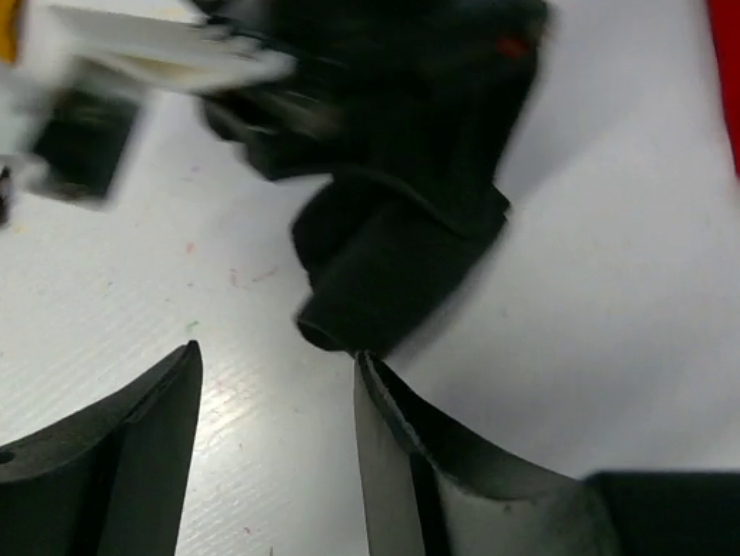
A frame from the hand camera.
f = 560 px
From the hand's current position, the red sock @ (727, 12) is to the right.
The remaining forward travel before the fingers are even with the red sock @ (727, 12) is 19 cm.
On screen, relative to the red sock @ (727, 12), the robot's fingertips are lower.
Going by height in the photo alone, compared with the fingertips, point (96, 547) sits lower.
